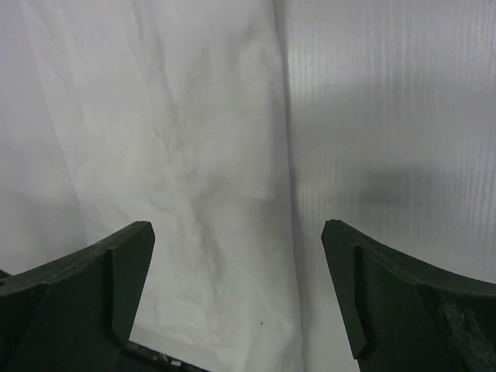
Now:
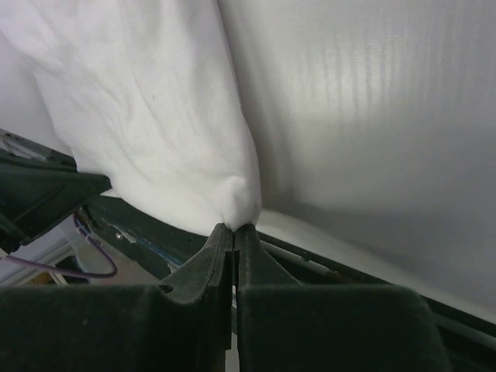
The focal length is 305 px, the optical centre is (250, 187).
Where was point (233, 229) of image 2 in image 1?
on the gripper
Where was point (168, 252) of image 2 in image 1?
out of view
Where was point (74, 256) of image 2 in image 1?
out of view
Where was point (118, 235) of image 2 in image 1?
out of view
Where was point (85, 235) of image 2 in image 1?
out of view
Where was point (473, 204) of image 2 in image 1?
out of view
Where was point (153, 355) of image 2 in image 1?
on the gripper
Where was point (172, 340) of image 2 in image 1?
on the gripper
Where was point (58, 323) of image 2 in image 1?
on the gripper
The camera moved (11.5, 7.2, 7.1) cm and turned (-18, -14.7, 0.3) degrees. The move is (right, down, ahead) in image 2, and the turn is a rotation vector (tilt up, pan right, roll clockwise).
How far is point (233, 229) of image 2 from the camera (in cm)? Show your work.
Match in image 1: it moves with the camera, so can't triangulate
Depth ~ 12.6 cm
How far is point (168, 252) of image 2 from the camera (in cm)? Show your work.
Match in image 1: out of view, so can't triangulate
Depth ~ 30.6 cm
